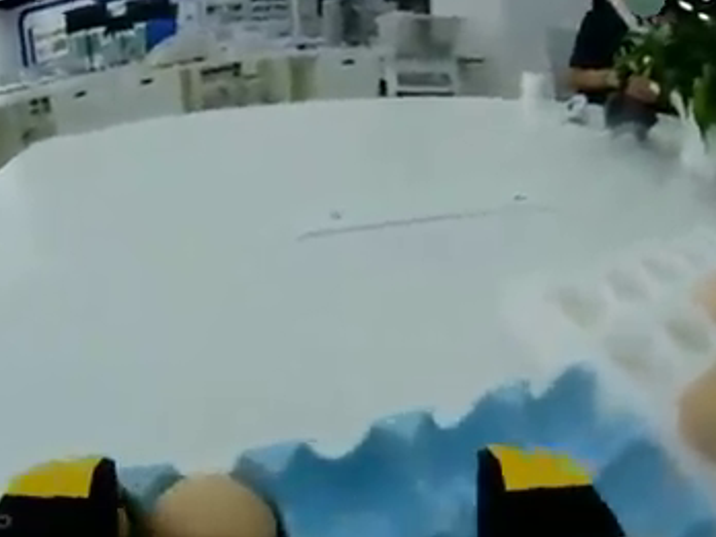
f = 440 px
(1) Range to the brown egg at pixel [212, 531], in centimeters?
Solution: 9.9 cm
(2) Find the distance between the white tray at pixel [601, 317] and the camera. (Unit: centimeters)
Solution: 21.4 cm
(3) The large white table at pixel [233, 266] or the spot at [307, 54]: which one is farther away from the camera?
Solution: the spot at [307, 54]
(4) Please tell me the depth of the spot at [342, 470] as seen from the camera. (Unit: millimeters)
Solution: 143 mm
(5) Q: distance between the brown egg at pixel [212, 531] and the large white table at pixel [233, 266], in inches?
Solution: 9.1 in
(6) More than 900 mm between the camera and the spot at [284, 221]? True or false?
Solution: false
